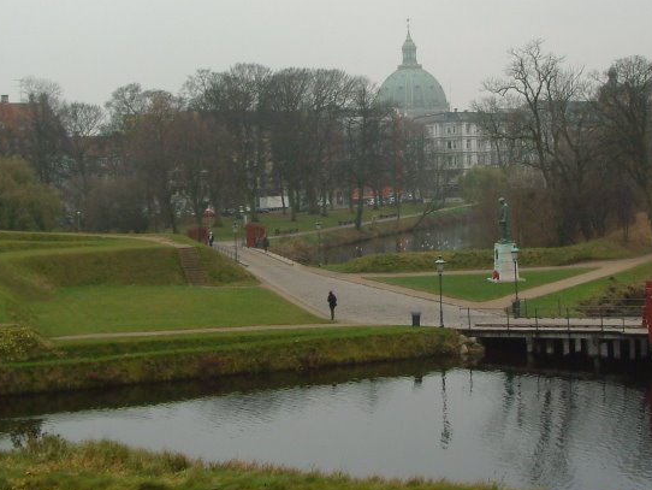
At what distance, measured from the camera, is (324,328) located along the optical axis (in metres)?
39.0

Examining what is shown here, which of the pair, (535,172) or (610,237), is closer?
(610,237)

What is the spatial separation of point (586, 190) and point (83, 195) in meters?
35.2

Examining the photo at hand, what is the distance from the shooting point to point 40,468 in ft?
66.6

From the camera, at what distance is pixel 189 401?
32.4 m

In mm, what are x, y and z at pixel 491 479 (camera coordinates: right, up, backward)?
(3443, -4861, -23335)

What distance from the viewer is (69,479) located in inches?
755

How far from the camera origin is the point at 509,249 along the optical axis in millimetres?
50010

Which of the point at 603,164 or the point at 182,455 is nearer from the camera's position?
the point at 182,455

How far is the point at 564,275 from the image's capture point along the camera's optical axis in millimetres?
53131

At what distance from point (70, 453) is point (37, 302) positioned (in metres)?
21.4

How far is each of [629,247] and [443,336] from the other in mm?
28681

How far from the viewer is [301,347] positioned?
36483mm

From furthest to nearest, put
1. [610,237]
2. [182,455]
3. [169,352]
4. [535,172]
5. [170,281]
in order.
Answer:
[535,172], [610,237], [170,281], [169,352], [182,455]

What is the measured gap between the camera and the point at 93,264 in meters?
51.3

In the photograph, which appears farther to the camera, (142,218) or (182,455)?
(142,218)

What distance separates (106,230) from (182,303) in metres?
31.2

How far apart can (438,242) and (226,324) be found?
134ft

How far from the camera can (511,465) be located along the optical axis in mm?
24637

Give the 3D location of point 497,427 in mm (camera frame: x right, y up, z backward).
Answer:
(4357, -4632, -28420)

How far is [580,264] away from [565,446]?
32.6 meters

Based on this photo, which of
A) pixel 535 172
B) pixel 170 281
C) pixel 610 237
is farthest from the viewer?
pixel 535 172

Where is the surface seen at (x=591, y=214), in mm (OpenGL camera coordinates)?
(15944, 1782, -66189)
